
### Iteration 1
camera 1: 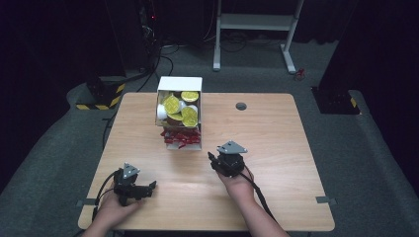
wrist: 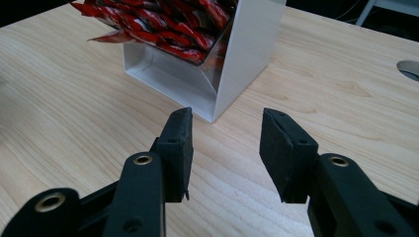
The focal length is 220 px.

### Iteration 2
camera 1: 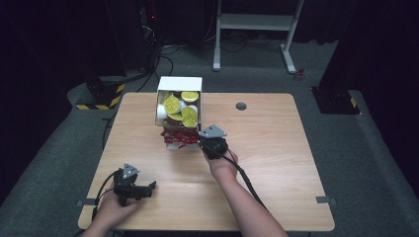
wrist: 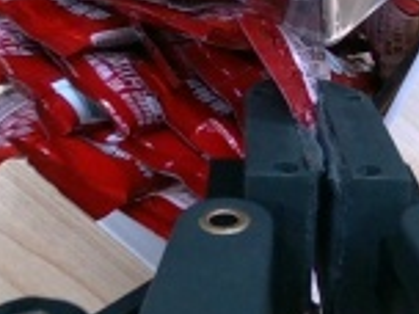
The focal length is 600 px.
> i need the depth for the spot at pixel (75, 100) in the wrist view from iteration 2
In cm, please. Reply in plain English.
It's 13.6 cm away.
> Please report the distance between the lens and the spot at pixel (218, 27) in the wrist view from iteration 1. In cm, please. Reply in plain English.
Around 16.0 cm.
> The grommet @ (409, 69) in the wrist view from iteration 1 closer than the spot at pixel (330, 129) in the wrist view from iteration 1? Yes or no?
No
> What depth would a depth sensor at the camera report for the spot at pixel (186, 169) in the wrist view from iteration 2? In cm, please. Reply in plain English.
13.0 cm from the camera.
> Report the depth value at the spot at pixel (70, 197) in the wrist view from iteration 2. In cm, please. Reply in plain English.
The camera is 11.6 cm from the spot at pixel (70, 197) in the wrist view from iteration 2.
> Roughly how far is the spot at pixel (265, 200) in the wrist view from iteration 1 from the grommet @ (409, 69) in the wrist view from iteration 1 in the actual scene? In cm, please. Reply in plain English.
Close to 29.9 cm.
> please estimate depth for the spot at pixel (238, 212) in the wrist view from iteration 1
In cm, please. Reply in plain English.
16.3 cm or so.
